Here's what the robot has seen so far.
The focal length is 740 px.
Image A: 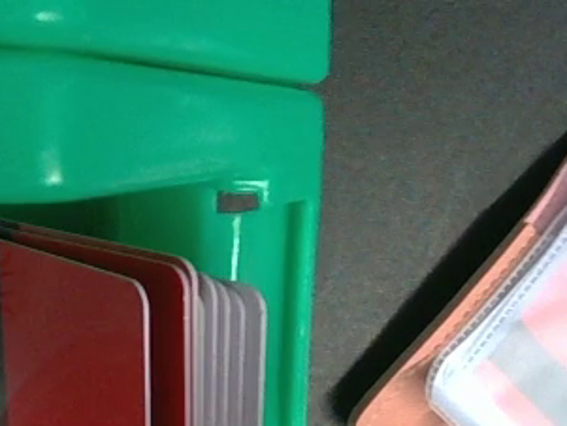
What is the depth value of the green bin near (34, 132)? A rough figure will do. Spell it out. five centimetres
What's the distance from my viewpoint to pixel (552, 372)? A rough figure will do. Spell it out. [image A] sixteen centimetres
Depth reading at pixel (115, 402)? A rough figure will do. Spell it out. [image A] nine centimetres
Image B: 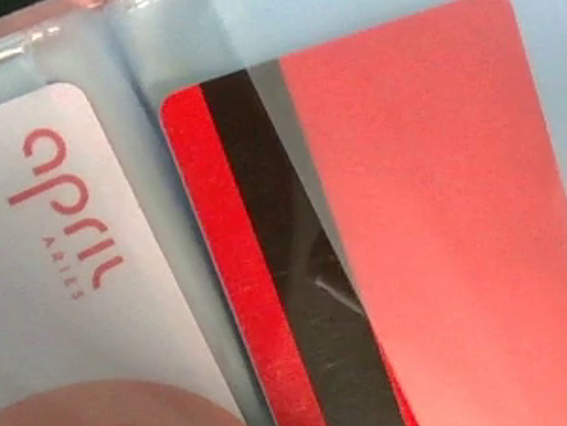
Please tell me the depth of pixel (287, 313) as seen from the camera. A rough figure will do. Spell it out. ten centimetres
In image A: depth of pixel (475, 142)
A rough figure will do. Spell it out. sixteen centimetres
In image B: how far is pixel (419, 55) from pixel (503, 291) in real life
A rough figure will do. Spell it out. four centimetres
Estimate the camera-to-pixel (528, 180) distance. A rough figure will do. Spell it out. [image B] eleven centimetres
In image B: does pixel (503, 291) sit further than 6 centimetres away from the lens yep
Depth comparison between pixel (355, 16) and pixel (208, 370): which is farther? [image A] pixel (355, 16)
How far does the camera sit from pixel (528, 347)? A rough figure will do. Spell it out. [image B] eleven centimetres
